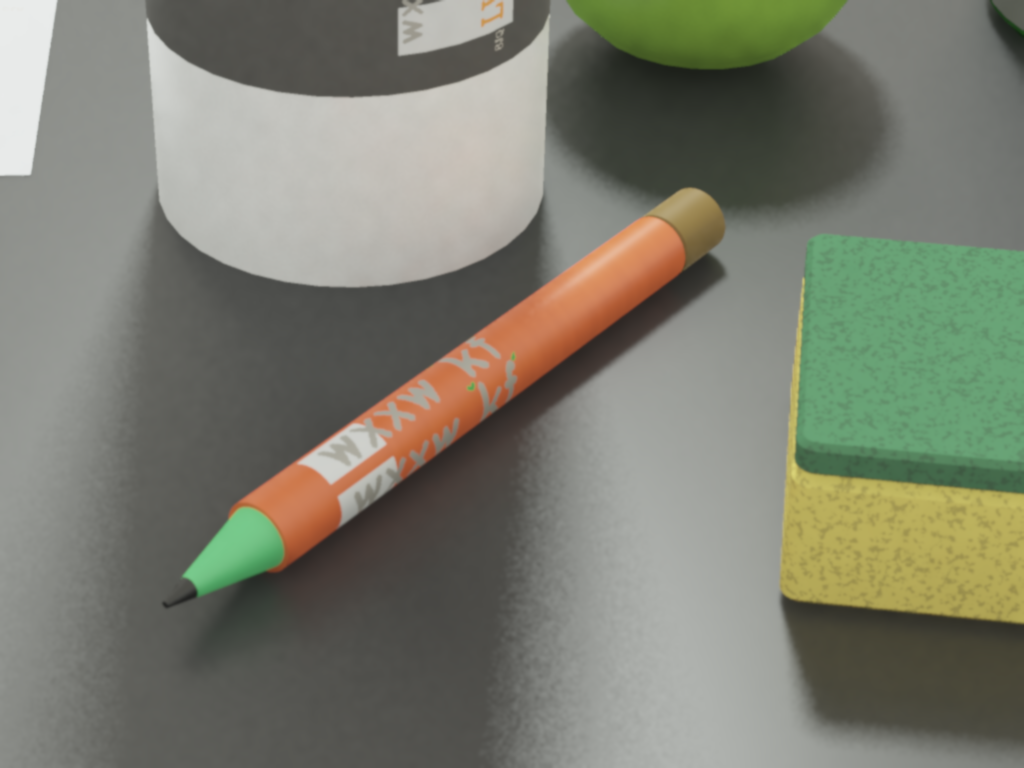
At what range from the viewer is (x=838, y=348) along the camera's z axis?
390 millimetres

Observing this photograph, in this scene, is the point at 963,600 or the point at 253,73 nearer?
the point at 963,600

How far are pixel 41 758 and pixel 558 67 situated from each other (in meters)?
0.225

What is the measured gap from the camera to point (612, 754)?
14.19 inches

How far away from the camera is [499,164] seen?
45.9 cm

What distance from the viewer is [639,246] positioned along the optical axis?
1.475 ft

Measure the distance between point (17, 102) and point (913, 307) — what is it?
0.676 feet

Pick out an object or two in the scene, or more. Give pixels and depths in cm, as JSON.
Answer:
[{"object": "marker", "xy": [452, 396], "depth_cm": 41.3}]

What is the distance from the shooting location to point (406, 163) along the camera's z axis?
1.461ft

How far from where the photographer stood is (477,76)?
44.3 centimetres

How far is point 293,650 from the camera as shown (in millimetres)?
377

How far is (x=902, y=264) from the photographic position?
1.346 feet

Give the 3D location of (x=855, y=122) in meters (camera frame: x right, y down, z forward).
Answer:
(0.071, -0.054, 0.513)

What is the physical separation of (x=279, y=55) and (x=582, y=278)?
66 millimetres

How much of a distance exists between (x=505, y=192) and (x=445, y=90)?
31 mm

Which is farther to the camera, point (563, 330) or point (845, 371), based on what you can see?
point (563, 330)

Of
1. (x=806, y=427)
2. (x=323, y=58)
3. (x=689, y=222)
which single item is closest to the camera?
(x=806, y=427)

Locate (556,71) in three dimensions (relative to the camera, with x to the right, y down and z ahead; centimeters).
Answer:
(0.9, -6.7, 52.8)
